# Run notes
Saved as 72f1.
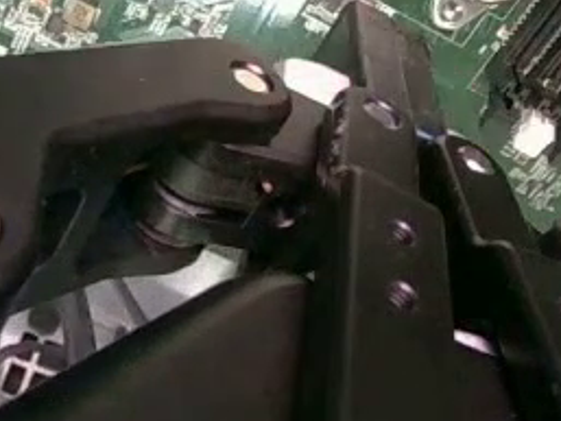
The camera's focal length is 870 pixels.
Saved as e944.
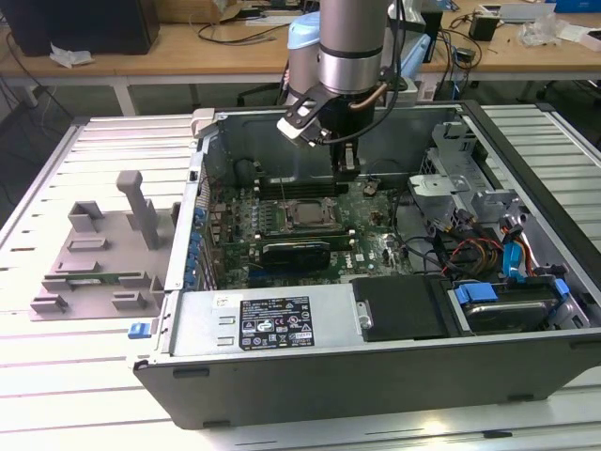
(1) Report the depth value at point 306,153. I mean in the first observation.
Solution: 12.2 cm
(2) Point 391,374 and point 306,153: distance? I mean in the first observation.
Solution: 5.1 cm
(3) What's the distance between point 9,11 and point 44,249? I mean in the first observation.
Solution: 12.8 cm
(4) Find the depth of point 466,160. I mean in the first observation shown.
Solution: 13.6 cm
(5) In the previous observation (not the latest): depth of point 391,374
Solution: 7.7 cm
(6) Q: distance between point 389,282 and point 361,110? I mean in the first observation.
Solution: 4.9 cm
